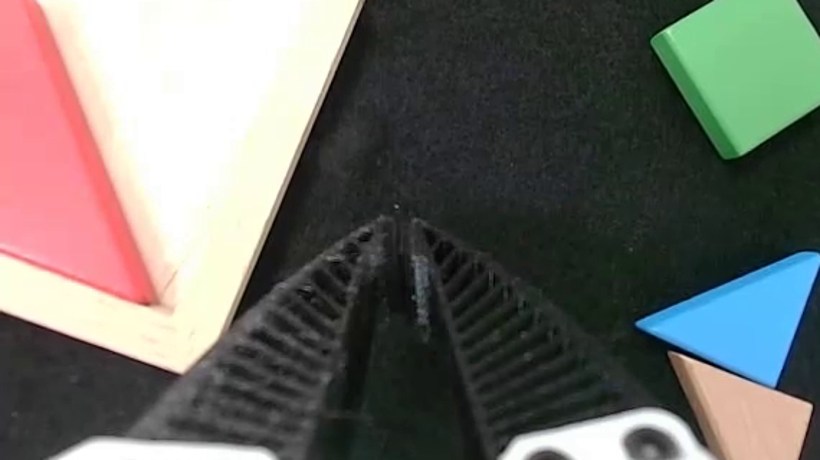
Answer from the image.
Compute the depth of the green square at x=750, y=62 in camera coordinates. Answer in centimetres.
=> 16.0 centimetres.
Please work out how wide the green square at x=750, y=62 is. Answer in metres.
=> 0.037 metres.
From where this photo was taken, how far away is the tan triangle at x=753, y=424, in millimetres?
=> 149 millimetres.
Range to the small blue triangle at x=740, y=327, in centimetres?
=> 15.2 centimetres.
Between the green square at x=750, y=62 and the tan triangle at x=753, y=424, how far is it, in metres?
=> 0.085 metres.
